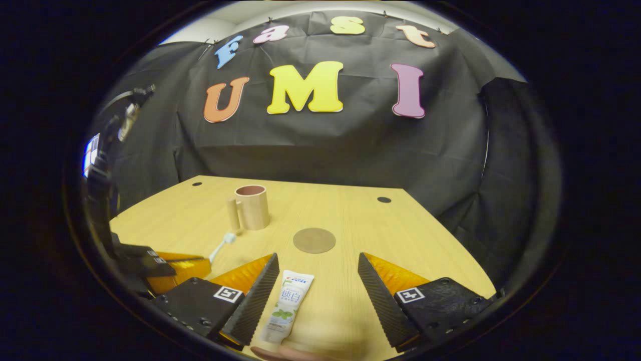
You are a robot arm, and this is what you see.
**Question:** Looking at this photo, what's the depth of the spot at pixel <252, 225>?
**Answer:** 13.8 in

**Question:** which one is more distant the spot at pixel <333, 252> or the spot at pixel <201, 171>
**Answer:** the spot at pixel <201, 171>

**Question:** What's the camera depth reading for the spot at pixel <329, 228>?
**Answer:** 15.3 in

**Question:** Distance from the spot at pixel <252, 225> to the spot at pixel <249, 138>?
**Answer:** 22.7 in

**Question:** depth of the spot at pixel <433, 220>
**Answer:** 16.1 in

